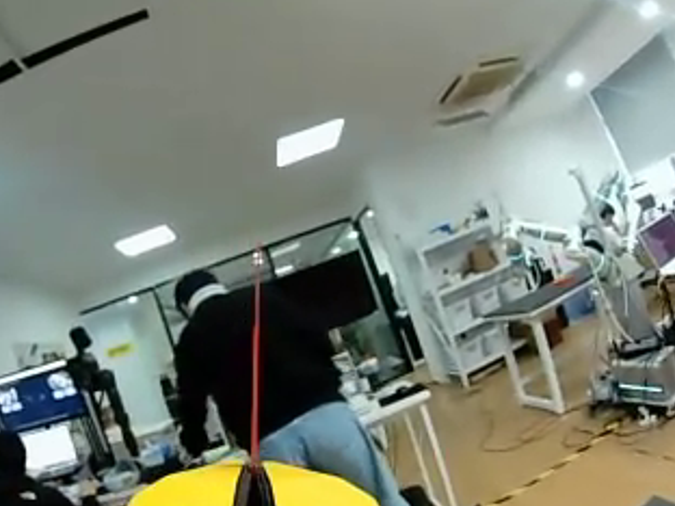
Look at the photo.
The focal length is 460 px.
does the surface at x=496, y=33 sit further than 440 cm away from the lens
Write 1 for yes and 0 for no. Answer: 0
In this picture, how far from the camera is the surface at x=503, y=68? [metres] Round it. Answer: 3.70 m
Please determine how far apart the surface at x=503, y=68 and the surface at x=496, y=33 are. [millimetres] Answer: 739 mm
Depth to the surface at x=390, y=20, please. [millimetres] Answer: 2449 mm
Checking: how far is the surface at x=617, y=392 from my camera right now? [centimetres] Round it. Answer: 223 cm
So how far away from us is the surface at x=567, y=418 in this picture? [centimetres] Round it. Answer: 254 cm
